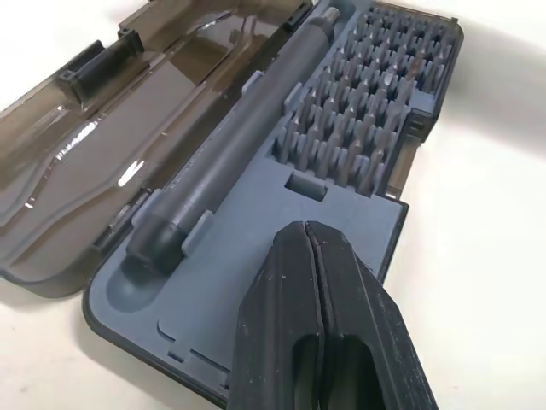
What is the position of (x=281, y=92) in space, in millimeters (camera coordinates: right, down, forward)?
(4, -47, 139)

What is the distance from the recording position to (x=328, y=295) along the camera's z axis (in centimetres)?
6.1

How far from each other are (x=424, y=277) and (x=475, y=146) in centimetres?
6.7

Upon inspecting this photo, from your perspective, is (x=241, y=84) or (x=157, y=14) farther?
(x=157, y=14)

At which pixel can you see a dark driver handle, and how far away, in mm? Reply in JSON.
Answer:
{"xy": [231, 163], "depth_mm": 118}

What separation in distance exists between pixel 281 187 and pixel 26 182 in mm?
100

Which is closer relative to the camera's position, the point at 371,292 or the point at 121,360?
the point at 371,292

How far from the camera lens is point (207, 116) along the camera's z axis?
0.140m

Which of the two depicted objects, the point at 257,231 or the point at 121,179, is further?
the point at 121,179

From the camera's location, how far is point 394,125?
127 millimetres

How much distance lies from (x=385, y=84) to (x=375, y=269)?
0.270ft

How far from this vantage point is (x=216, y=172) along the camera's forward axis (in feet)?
0.373

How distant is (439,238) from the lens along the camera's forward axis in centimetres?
11.4

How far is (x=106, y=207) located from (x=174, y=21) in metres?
0.125

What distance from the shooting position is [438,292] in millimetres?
104

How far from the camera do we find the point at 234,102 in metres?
0.141

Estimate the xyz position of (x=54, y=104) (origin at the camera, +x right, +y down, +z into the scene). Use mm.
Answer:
(-103, -48, 156)

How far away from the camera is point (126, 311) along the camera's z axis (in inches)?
3.70
